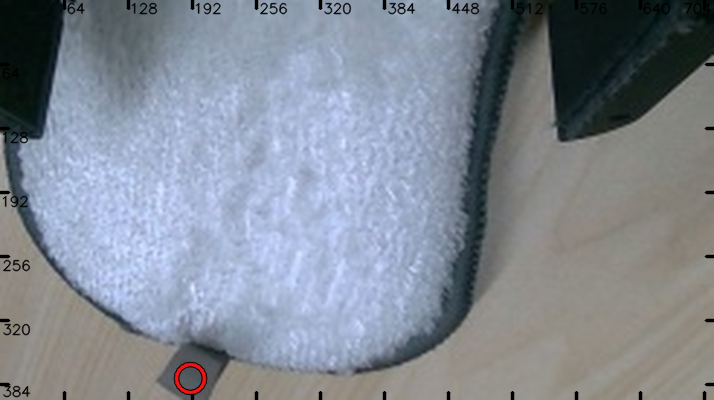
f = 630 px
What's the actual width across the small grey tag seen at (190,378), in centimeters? 1.2 cm.
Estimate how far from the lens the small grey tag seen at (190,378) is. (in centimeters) 13.6 cm.
